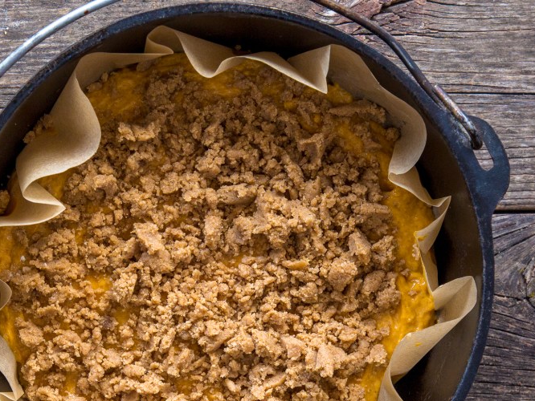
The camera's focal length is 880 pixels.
Q: Quick check: how far is the pot side handle located at column 492, row 175 from the parchment paper liner located at column 80, row 149?
A: Approximately 21 cm.
Q: the depth at the parchment paper liner located at column 80, row 149?
A: Approximately 47 cm.
Q: Tell me how far into the scene the pot side handle located at column 492, row 175 sits, measured from the camera.
A: Approximately 43 cm.
Q: Guess how far the crumbly brown crumb located at column 211, row 279 is from the lens.
A: Approximately 49 cm.
Q: How far is point column 48, row 104 from me, looking through this camera?
A: Approximately 48 cm.
Q: Distance of point column 264, row 128 from the lens?
A: Approximately 49 cm.
Q: So how far is the crumbly brown crumb located at column 211, row 279 from point column 307, row 279?
A: Approximately 5 cm.
Q: Estimate depth: point column 307, row 279.
A: Approximately 48 cm.
